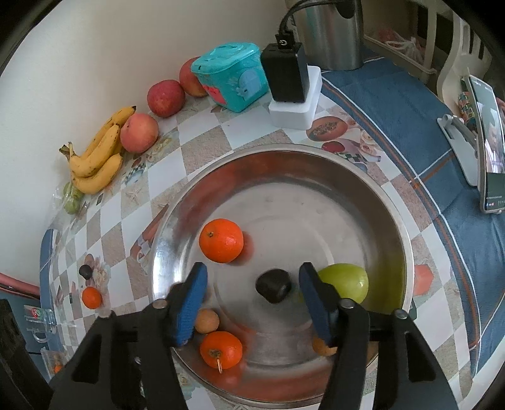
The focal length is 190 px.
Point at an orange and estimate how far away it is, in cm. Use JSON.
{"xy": [221, 238], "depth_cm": 15.9}
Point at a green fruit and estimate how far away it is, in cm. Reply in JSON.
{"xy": [347, 278], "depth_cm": 11.9}
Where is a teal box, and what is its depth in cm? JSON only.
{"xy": [230, 71], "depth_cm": 18.6}
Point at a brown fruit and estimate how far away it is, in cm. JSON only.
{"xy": [207, 319], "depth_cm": 15.2}
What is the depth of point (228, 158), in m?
0.184
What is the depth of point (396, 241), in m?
0.118
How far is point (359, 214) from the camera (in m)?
0.152
